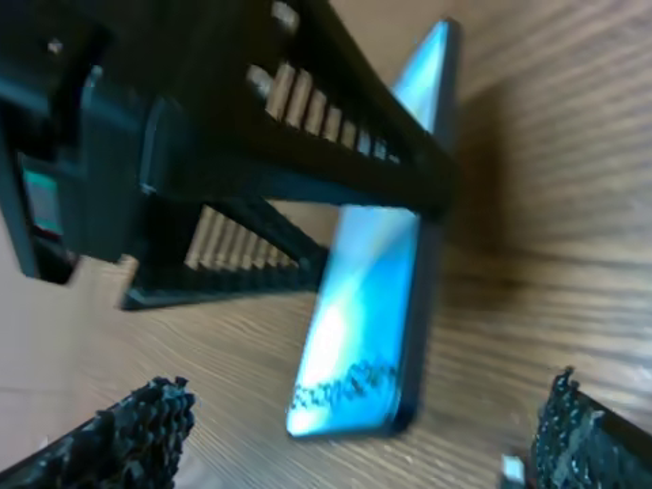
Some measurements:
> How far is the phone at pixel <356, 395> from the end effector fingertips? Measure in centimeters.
2.7
